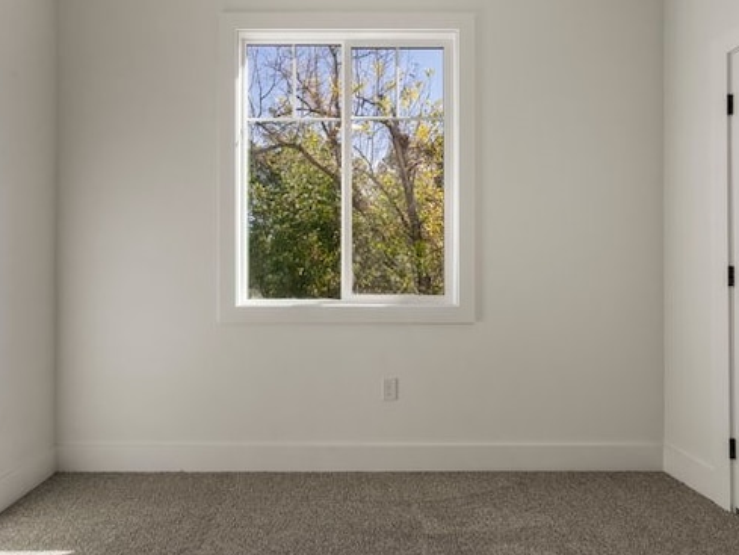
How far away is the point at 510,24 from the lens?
341cm

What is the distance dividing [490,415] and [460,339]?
1.40 feet

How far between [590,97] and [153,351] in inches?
105

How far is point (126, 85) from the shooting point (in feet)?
10.9

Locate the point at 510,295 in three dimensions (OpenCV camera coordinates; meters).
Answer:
(0.74, 0.09, 3.42)

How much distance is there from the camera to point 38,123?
3121mm

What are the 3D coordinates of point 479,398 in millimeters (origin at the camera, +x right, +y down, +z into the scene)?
(578, 635, 3413)

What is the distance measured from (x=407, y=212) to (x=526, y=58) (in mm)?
1019

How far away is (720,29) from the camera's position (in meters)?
2.96

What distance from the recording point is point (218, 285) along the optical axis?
3.35 m

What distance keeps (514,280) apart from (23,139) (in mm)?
2527

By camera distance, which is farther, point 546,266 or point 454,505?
point 546,266

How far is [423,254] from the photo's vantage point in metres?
3.52

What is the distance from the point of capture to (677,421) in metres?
3.32

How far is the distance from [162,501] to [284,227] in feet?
4.90

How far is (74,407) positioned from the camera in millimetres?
3331

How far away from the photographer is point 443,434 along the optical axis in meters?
3.40

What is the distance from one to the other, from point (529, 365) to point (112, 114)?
2.56m

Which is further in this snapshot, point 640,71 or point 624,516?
point 640,71

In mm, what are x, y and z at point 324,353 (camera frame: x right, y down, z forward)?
(-240, 398, 3388)
